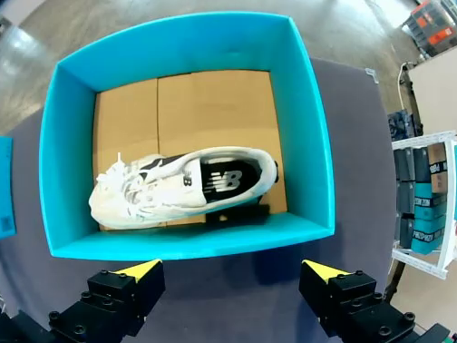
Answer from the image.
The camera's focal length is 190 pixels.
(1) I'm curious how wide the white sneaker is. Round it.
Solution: 7 centimeters.
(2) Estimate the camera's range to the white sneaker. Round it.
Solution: 22 centimeters.
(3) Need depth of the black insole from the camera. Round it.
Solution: 27 centimeters.
